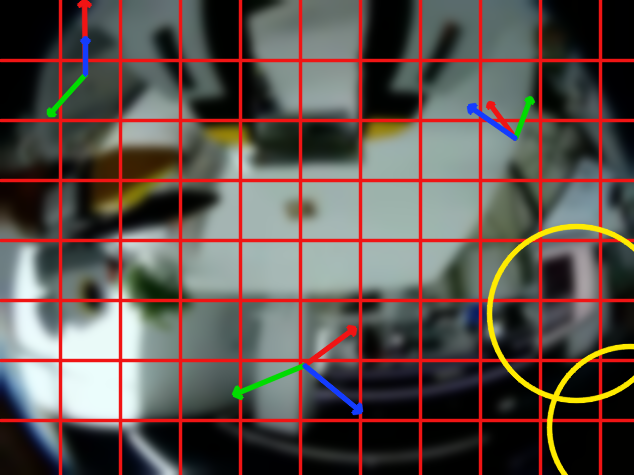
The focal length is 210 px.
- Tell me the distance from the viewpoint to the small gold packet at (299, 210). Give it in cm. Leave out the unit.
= 46.4
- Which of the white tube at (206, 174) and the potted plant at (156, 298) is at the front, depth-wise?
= white tube
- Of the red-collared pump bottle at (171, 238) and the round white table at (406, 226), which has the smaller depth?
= red-collared pump bottle
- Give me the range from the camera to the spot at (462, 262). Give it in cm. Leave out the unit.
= 222.6
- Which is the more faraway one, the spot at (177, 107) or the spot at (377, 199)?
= spot at (377, 199)
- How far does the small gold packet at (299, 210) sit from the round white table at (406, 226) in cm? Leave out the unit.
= 27.7
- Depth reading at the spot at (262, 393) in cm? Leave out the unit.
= 243.6
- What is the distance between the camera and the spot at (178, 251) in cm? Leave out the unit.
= 24.7
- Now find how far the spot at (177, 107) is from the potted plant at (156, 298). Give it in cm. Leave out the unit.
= 91.0
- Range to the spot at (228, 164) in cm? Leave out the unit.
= 34.1
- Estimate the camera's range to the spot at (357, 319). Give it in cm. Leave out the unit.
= 279.8
